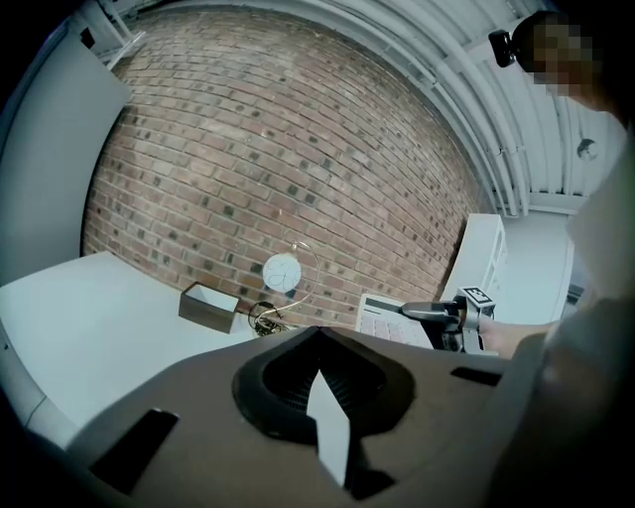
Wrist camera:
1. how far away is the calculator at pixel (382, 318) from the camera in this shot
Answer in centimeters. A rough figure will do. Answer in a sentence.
Measured from the camera, the calculator at pixel (382, 318) is 24cm away.
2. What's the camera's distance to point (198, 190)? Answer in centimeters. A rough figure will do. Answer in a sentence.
Point (198, 190) lies at roughly 47cm from the camera.
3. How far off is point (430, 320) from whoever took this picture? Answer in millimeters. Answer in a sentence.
Measured from the camera, point (430, 320) is 215mm away.
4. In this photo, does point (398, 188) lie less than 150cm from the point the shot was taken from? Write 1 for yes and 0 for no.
1
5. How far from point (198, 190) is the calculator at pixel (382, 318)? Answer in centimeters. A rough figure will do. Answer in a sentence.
The vector from the calculator at pixel (382, 318) to point (198, 190) has a length of 72cm.
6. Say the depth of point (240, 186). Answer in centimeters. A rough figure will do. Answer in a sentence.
The distance between the lens and point (240, 186) is 51cm.
